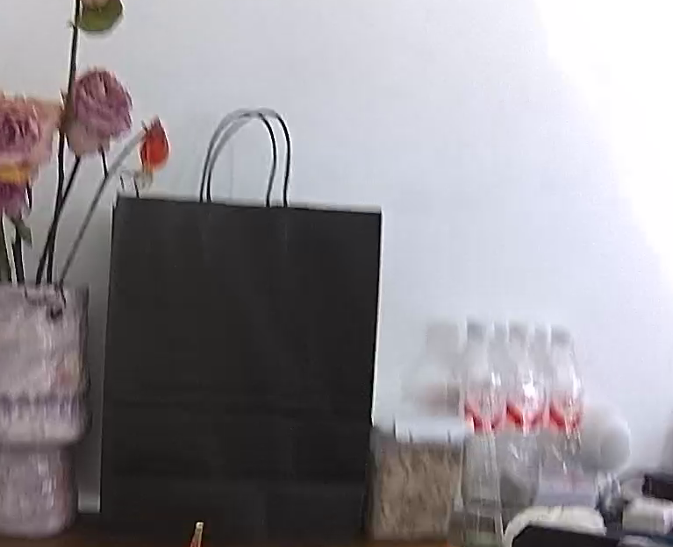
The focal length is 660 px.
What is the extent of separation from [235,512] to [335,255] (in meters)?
0.260

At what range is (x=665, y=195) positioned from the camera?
87.3 cm

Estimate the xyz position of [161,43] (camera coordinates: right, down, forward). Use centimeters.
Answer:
(-18.1, -26.5, 68.9)

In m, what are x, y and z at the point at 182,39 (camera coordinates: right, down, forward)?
(-0.160, -0.270, 0.695)

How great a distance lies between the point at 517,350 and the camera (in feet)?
2.506

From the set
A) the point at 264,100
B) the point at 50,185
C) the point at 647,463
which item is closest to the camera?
the point at 50,185

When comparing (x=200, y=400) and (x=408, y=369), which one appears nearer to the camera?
(x=200, y=400)

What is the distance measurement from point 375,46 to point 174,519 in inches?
22.63

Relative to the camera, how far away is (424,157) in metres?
0.767

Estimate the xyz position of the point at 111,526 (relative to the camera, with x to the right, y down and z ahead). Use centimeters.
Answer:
(-20.5, 23.3, 54.9)

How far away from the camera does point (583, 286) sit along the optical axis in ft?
2.703

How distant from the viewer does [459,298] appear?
30.45 inches

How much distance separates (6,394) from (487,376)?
51.7 cm

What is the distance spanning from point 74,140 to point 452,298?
460 millimetres

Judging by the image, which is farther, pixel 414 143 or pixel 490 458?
pixel 414 143

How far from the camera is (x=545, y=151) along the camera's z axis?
0.815 m

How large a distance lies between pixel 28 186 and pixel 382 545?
0.477m

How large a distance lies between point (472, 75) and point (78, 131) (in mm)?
495

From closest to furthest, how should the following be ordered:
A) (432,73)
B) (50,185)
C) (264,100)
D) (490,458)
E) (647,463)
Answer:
(50,185) < (490,458) < (264,100) < (432,73) < (647,463)

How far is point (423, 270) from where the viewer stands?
2.502 feet

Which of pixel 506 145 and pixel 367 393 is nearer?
pixel 367 393

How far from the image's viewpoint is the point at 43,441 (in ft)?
1.772

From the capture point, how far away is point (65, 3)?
0.663 meters
